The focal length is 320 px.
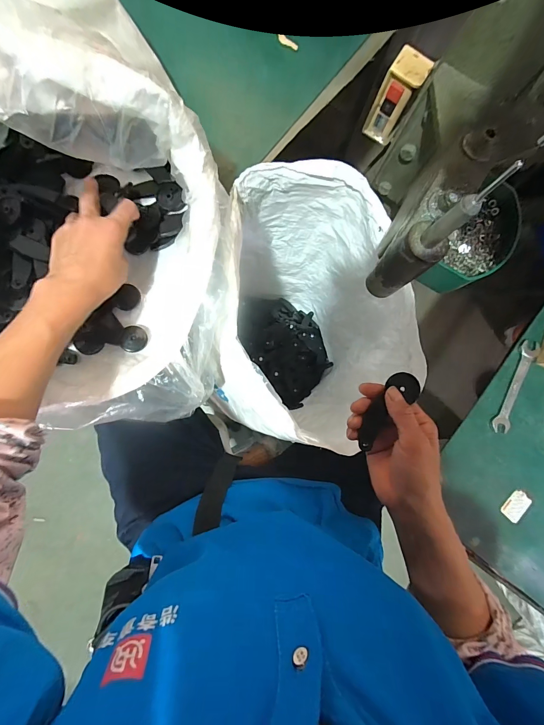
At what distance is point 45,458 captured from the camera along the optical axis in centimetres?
104.5

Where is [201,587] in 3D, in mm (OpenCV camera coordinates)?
(-52, 168, 240)

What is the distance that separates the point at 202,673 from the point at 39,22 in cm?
41.9

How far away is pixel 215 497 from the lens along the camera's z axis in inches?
16.74

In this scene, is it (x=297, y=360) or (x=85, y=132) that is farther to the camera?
(x=297, y=360)

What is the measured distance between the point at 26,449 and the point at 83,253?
7.48 inches

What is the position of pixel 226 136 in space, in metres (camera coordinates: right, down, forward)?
(-0.062, -0.311, 0.442)

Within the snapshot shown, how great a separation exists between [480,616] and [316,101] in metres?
0.64

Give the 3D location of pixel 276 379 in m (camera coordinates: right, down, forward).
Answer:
(0.013, 0.045, 0.858)

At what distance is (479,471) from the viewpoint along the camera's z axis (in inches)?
18.13

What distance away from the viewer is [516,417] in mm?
463

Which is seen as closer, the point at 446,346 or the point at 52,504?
the point at 52,504

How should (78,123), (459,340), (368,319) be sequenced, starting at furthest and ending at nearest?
(459,340) → (368,319) → (78,123)

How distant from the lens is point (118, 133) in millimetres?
275

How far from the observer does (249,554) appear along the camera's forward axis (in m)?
0.29

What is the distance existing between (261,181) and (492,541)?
1.967 ft

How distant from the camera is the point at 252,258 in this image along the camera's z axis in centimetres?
68.6

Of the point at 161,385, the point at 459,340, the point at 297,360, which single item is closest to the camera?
the point at 161,385

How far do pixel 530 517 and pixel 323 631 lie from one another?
421 millimetres

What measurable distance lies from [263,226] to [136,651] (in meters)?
0.57

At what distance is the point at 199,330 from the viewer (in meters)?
0.39

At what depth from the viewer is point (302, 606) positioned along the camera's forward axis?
22.0 centimetres

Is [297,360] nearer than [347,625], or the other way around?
[347,625]
